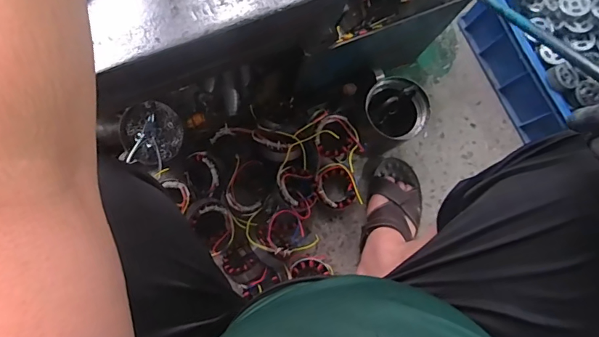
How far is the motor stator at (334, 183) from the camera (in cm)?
87.8
